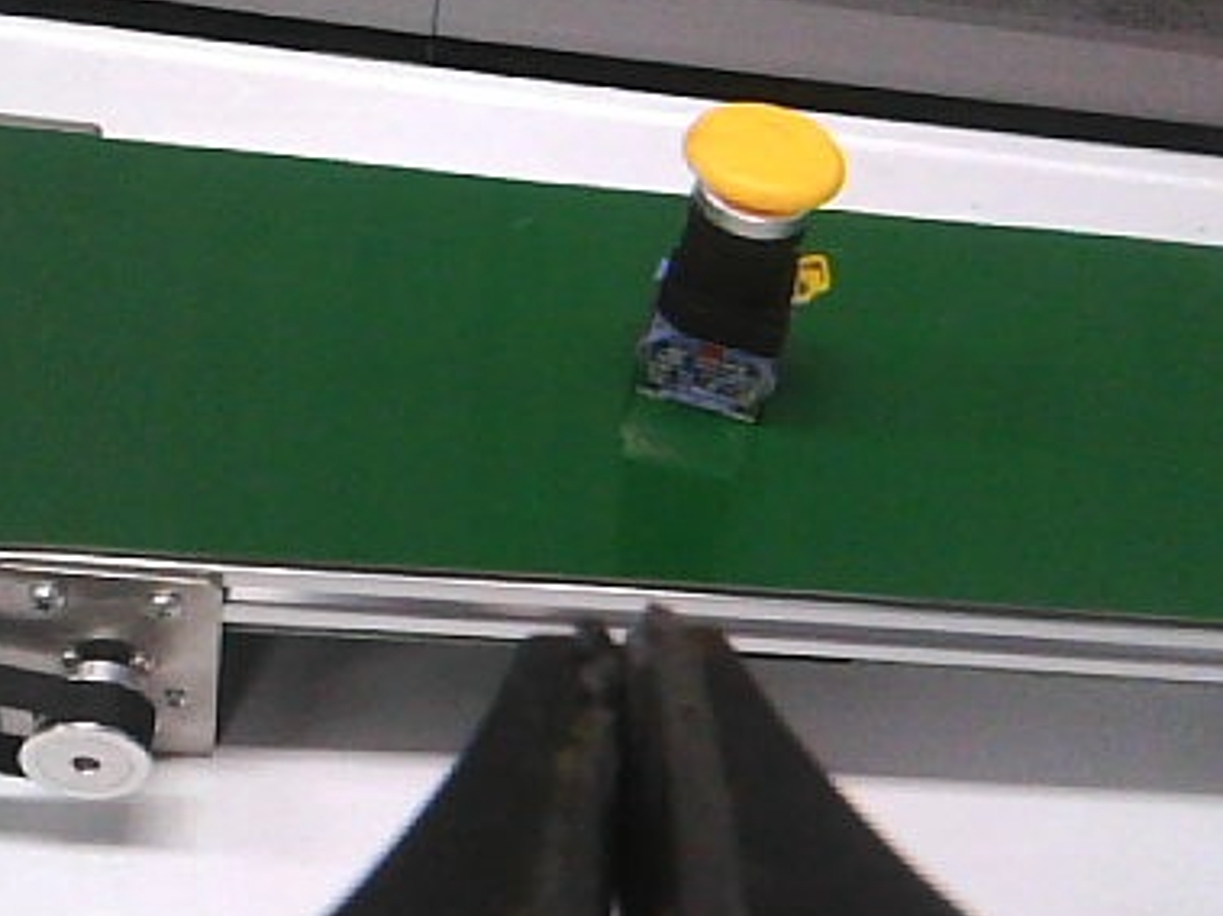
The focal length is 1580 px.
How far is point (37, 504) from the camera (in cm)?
34.9
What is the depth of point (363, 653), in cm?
41.7
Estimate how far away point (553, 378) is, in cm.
40.4
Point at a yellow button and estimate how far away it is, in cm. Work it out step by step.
Position in the image: (763, 159)
Endpoints: (688, 159), (843, 159)
Span in the image = 843 − 688 = 155 px
Actual span ≈ 3.6 cm
Depth = focal length × actual span ÷ span in the image = 1580 × 3.6 ÷ 155 = 36.7 cm
